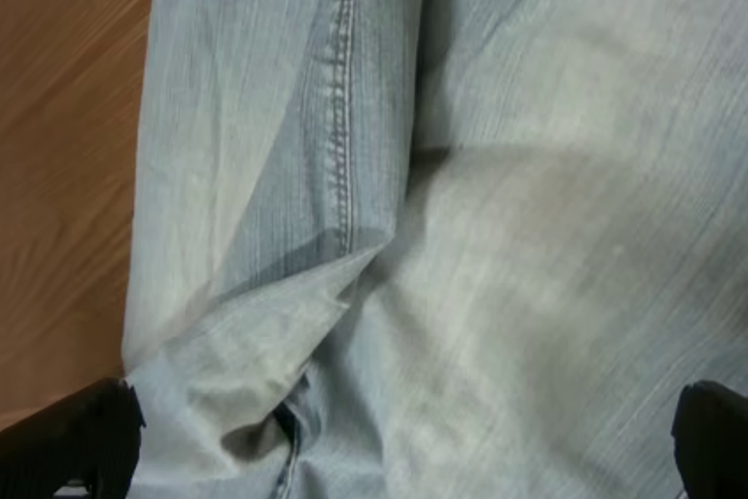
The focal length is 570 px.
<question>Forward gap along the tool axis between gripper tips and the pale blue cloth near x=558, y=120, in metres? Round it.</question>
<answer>0.14 meters.</answer>
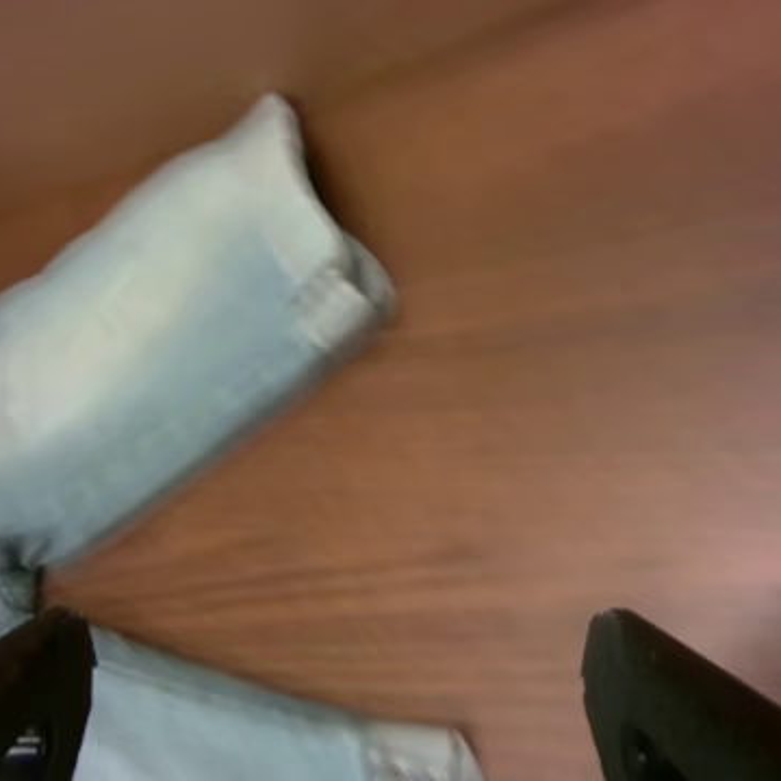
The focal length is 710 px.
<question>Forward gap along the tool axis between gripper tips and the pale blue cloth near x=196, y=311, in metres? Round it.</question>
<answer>0.27 meters.</answer>
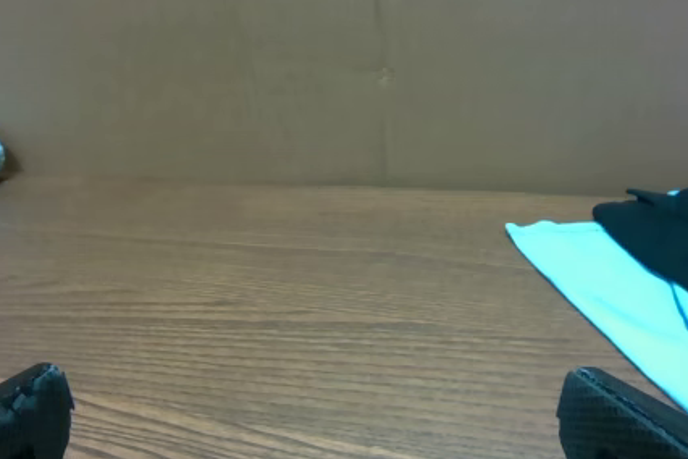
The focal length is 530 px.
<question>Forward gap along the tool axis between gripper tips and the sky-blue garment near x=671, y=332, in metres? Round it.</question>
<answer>0.22 meters.</answer>
